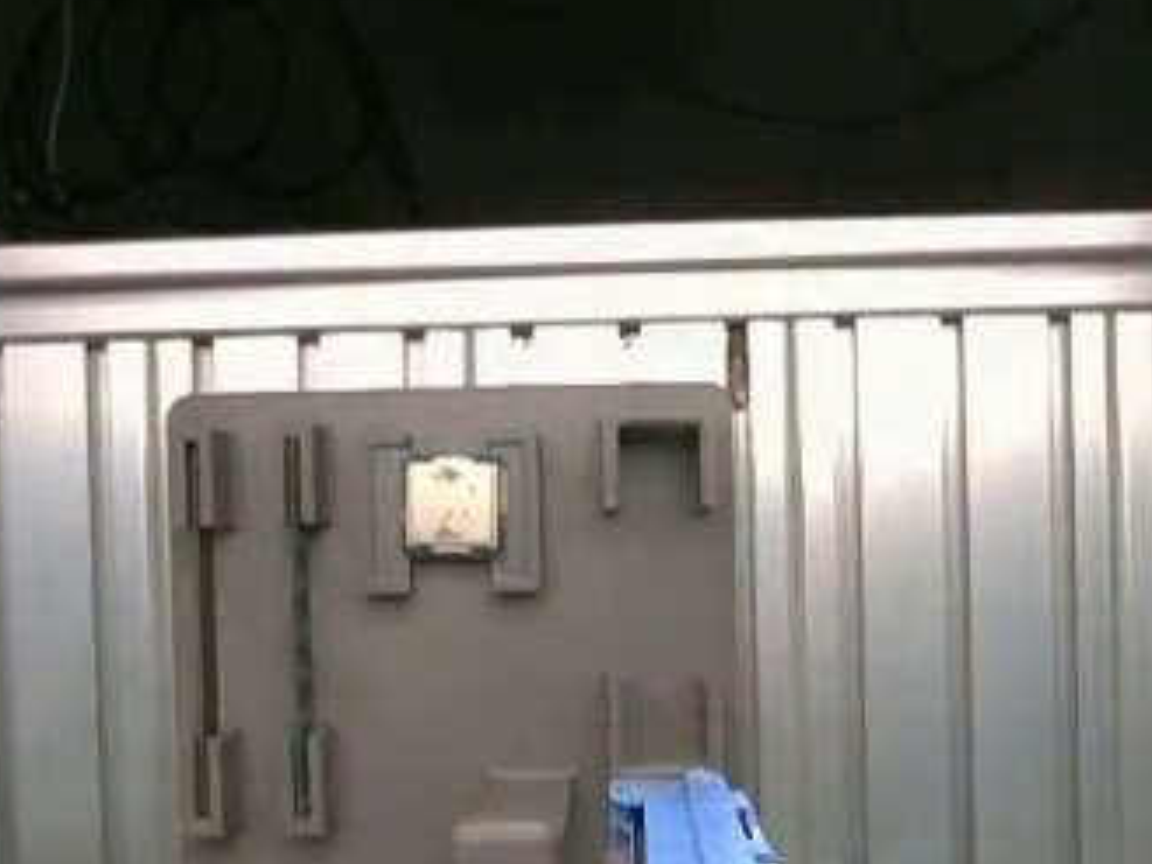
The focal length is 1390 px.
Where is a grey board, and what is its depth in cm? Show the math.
Pixel: (453, 596)
Endpoints: (175, 692), (732, 678)
Apparent size = √((732 − 175)² + (692 − 678)²) = 557 px
Real size ≈ 20.2 cm
Depth = focal length × real size ÷ apparent size = 1390 × 20.2 ÷ 557 = 50.4 cm
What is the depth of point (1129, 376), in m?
0.514
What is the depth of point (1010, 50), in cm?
133.4
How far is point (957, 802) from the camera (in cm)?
51.6
